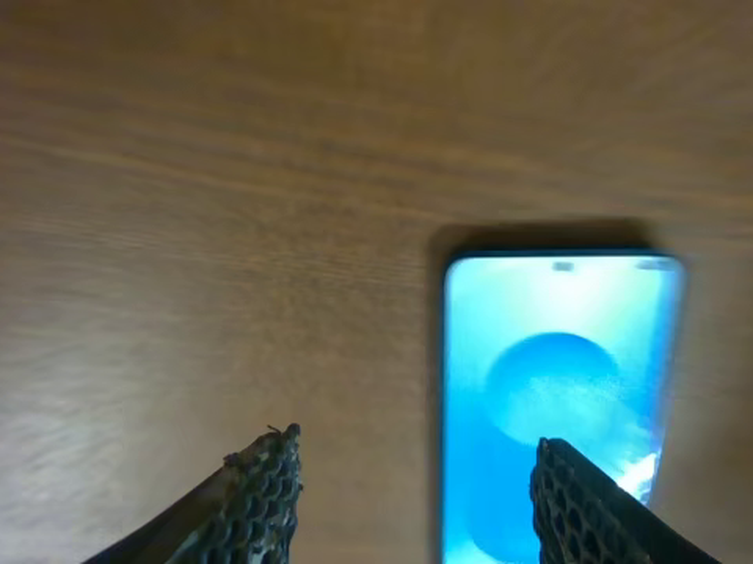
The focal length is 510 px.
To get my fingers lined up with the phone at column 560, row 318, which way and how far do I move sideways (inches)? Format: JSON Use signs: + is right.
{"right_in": 1.7}

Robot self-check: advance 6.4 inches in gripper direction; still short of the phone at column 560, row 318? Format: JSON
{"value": false}

